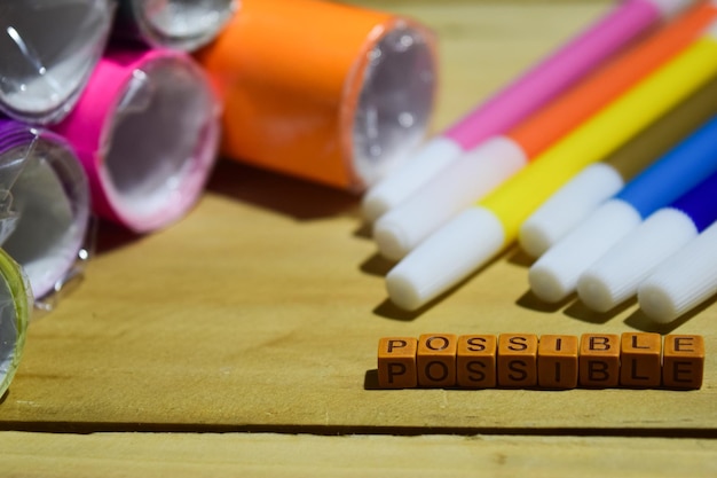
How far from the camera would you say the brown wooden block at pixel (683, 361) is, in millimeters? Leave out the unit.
301
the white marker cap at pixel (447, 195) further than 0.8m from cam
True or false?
False.
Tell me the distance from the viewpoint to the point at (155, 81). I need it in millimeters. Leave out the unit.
362
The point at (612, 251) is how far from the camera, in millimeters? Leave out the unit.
323
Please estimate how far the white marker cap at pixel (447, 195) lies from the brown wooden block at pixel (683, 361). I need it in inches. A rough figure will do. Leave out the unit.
3
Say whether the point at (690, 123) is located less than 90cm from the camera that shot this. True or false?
True.
